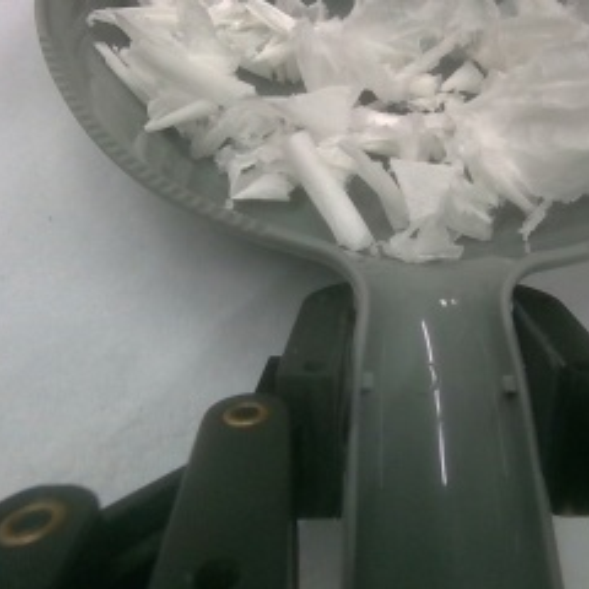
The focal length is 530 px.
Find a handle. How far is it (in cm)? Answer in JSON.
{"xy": [445, 514], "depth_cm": 6.7}
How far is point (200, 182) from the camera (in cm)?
10.7
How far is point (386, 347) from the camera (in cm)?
8.2
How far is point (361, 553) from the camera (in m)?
0.065
